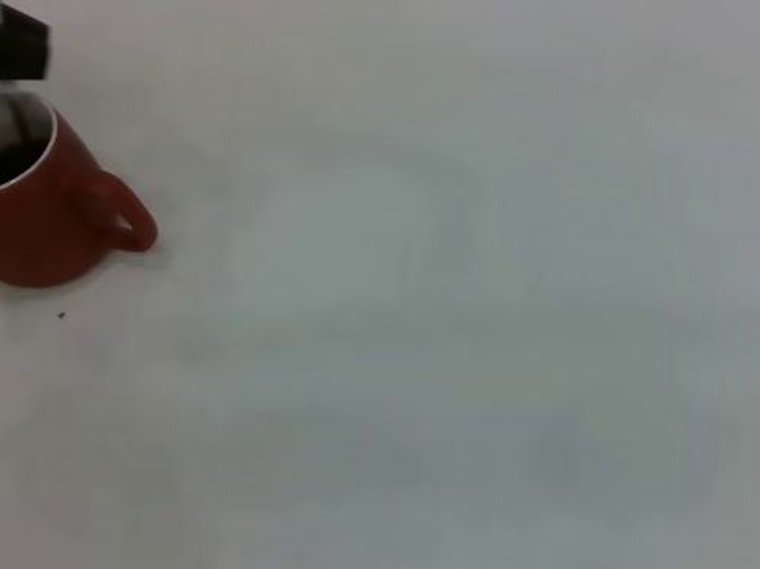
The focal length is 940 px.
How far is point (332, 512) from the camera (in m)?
0.501
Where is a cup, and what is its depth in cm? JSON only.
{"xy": [28, 215], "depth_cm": 52.2}
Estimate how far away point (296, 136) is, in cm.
63.5
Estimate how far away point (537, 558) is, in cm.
48.5
